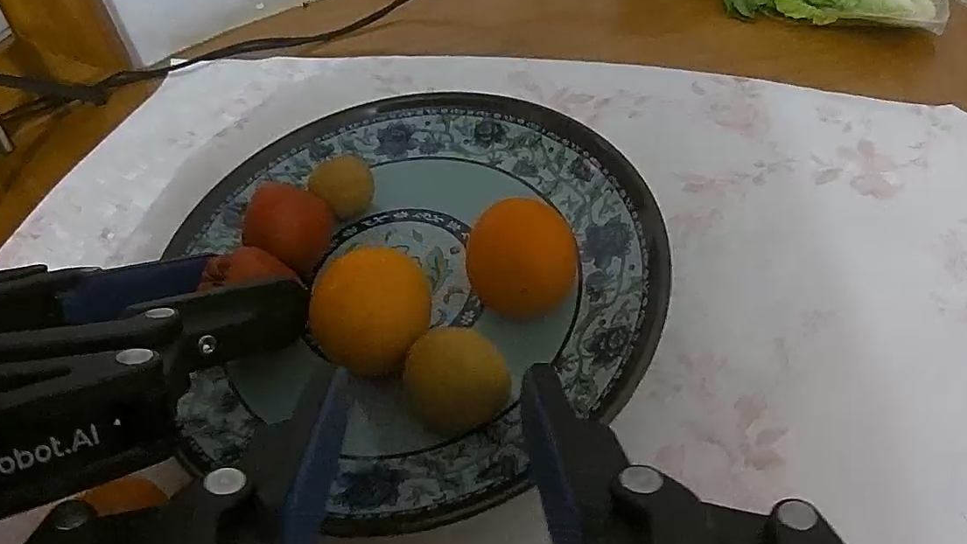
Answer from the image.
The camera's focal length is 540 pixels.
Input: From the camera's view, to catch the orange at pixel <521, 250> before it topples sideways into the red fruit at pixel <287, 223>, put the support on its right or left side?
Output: left
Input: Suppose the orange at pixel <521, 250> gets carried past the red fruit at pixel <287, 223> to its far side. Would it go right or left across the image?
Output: left
